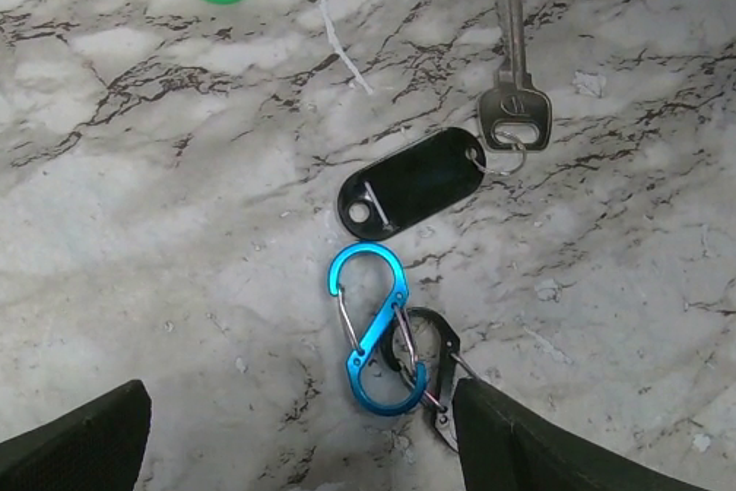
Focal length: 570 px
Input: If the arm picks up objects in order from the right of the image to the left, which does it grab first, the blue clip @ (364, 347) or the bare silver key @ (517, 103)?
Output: The bare silver key
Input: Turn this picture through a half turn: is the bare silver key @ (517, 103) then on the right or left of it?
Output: Left
